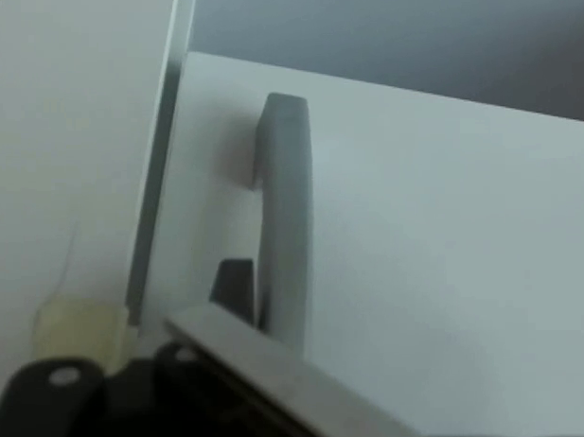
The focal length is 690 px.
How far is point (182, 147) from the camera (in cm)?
21.3
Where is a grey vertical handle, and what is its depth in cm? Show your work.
Position in the image: (285, 215)
Endpoints: (262, 222), (312, 222)
Size in pixels = 312 - 262 = 50 px
Actual size: about 1.2 cm
Depth = focal length * actual size / size in pixels = 690 * 1.2 / 50 = 16.6 cm
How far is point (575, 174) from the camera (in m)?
0.246
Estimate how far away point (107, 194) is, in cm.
19.1
